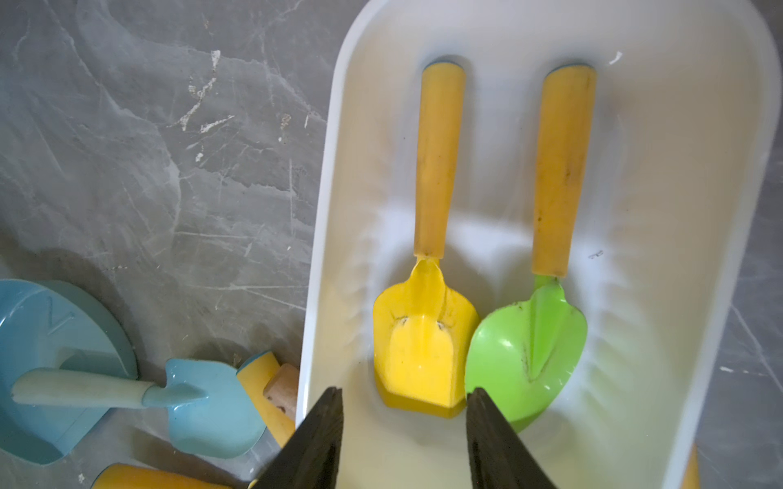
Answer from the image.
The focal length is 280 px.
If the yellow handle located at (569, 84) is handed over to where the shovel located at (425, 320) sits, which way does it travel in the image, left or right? left
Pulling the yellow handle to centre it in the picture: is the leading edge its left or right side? left
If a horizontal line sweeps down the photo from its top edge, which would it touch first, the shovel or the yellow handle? the yellow handle
